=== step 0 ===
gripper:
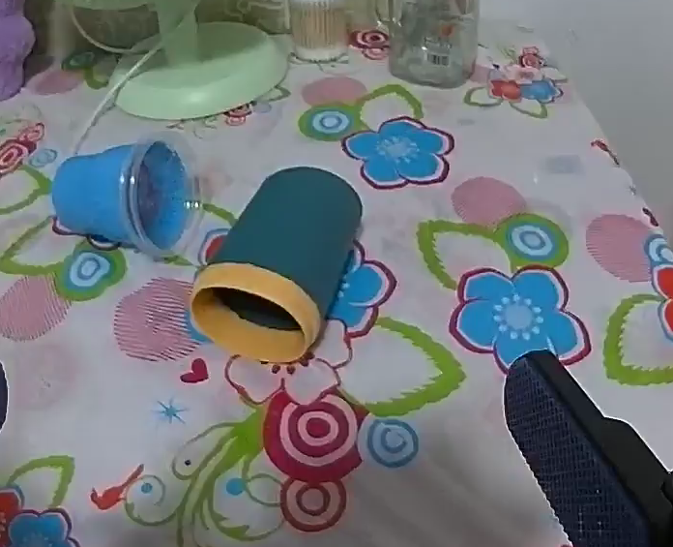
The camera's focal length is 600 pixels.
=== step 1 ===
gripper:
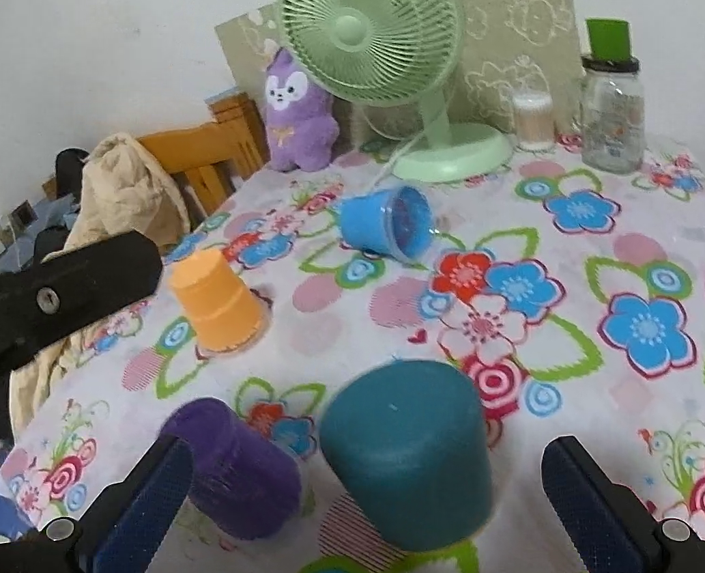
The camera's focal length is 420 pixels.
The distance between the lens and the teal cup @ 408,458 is 135 millimetres.
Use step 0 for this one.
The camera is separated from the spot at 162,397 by 301 millimetres.
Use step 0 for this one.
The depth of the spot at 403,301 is 346 millimetres.
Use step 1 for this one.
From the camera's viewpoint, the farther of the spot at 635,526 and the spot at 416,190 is the spot at 416,190.
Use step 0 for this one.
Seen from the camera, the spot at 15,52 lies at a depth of 524 millimetres.
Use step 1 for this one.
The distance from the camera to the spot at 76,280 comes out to 79 millimetres.
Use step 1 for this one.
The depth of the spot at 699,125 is 438 millimetres.
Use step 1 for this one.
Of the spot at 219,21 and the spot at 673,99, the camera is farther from the spot at 219,21.
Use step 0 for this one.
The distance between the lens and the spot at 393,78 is 531 millimetres.
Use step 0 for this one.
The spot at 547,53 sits 571 millimetres from the camera.
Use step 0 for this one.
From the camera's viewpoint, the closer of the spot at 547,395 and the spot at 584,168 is the spot at 547,395.
